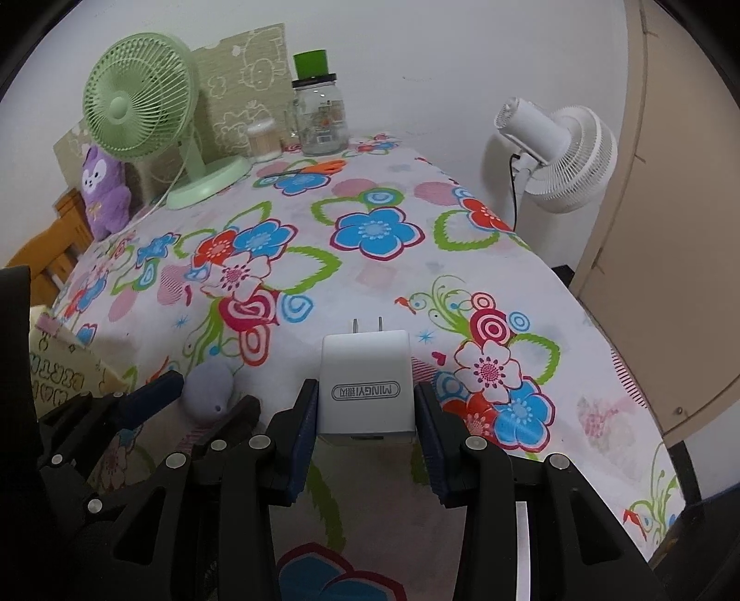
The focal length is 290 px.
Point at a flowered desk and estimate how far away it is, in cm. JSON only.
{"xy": [370, 230], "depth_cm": 24.5}
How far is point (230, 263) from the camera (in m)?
0.24
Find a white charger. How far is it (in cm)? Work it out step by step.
Location: (366, 386)
Edges: (319, 382), (412, 380)
Size in the image = sqrt((412 - 319)^2 + (382 - 380)^2) = 93 px
Real size: about 3.7 cm
Distance from the camera = focal length * real size / size in the image = 290 * 3.7 / 93 = 11.5 cm
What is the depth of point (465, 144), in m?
0.58
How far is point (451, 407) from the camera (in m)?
0.14
